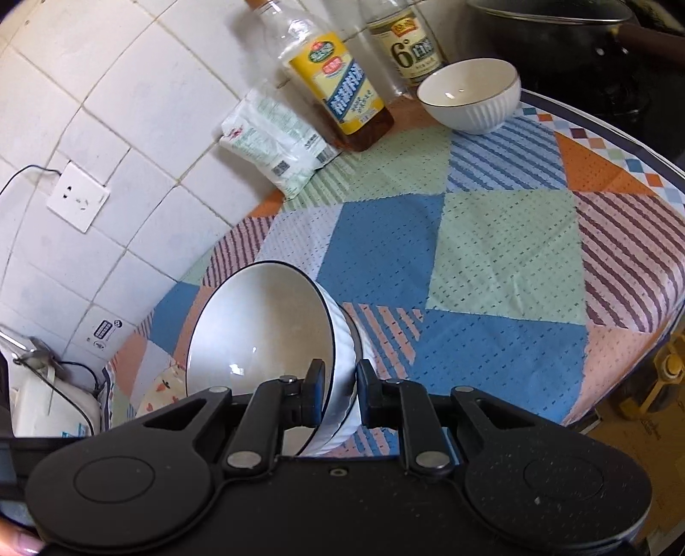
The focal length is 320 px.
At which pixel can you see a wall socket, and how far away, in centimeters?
[77, 196], 34.5 centimeters

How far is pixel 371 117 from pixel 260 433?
408 millimetres

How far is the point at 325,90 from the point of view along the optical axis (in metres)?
0.324

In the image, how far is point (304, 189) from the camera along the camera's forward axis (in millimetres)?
433

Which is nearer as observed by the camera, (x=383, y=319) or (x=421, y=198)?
(x=383, y=319)

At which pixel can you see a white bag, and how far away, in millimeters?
(273, 146), 375 millimeters

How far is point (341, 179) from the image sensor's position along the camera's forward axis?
0.393 meters

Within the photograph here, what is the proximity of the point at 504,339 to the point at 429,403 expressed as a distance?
0.471ft

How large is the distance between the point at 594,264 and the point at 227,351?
0.858 feet

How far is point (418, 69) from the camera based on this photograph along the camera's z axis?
330 millimetres

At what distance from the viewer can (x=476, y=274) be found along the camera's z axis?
9.04 inches

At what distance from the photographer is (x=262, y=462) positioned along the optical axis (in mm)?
56

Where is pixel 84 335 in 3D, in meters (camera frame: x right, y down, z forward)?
(-0.542, 0.084, 0.517)

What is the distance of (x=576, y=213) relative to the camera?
198 mm

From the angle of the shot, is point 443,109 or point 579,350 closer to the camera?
point 579,350

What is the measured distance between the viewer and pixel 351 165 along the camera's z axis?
396 millimetres

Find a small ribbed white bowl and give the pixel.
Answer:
(471, 96)

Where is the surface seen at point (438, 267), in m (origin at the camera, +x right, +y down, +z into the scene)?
(0.082, -0.023, 0.252)

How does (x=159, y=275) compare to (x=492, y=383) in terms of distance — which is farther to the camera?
(x=159, y=275)

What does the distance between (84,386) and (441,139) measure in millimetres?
903
